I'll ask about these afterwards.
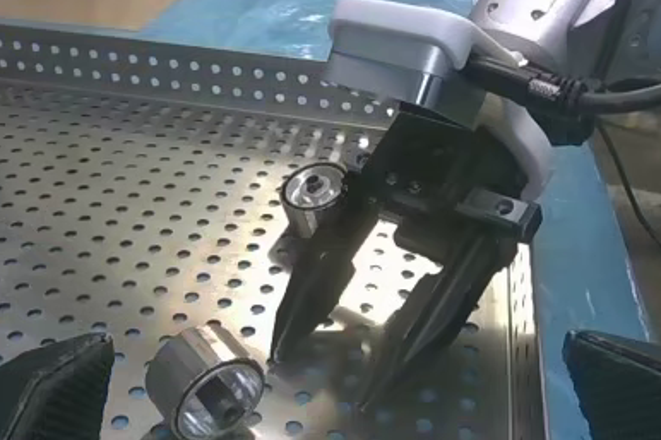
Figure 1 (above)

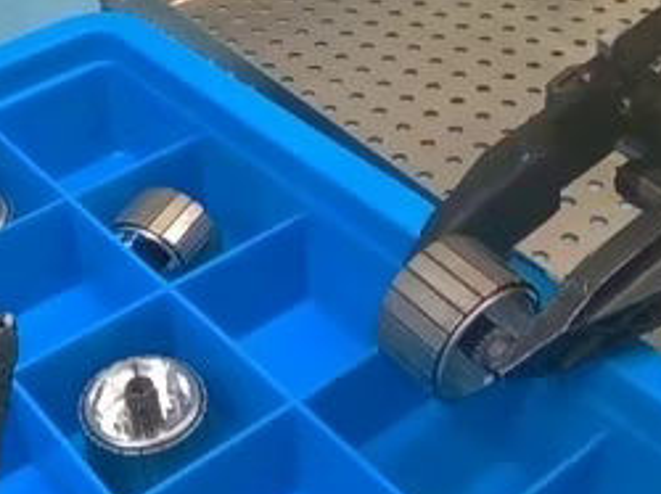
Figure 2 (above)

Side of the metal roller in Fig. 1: left.
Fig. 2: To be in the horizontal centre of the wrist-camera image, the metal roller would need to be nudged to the left.
